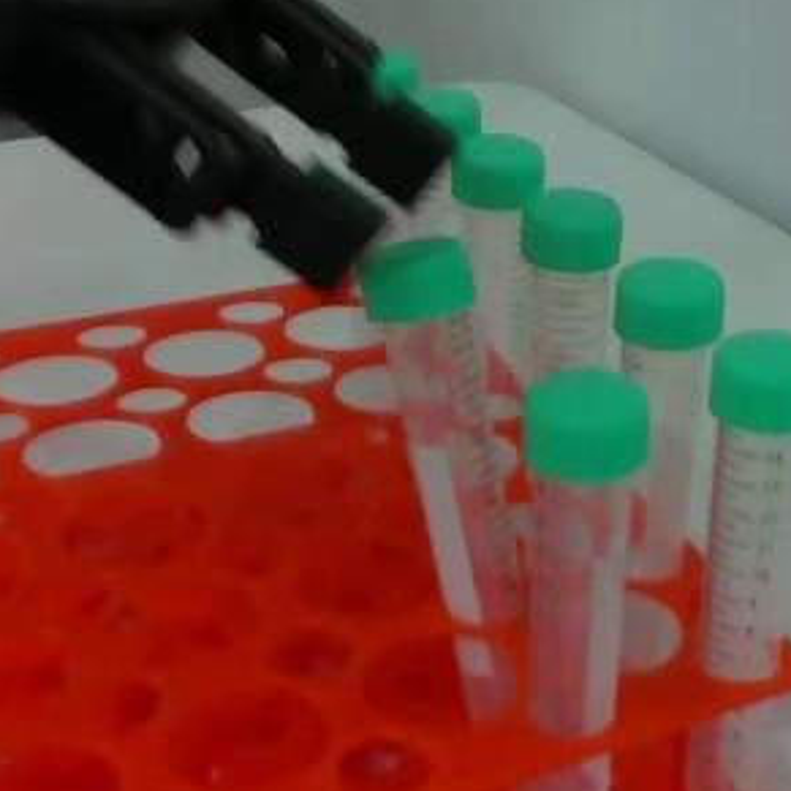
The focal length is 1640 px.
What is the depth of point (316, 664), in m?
0.37
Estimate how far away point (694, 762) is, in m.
0.36
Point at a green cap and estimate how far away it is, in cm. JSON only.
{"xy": [588, 419], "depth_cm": 28.4}
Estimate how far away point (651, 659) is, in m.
0.35
